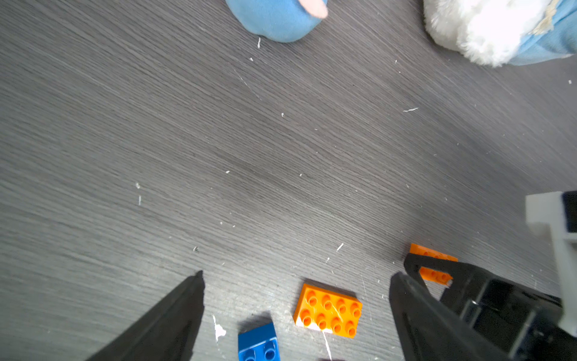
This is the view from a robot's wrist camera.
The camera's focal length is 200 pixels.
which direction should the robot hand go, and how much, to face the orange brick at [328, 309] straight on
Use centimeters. 3.3 centimetres to the right, then 9.9 centimetres down
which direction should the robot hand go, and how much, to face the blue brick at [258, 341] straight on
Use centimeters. 2.7 centimetres to the left, then 9.8 centimetres down
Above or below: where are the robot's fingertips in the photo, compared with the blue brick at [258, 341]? above
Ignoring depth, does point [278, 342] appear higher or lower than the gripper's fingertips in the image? lower
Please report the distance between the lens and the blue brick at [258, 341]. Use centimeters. 16.2 centimetres
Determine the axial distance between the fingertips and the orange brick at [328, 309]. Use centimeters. 5.1 centimetres
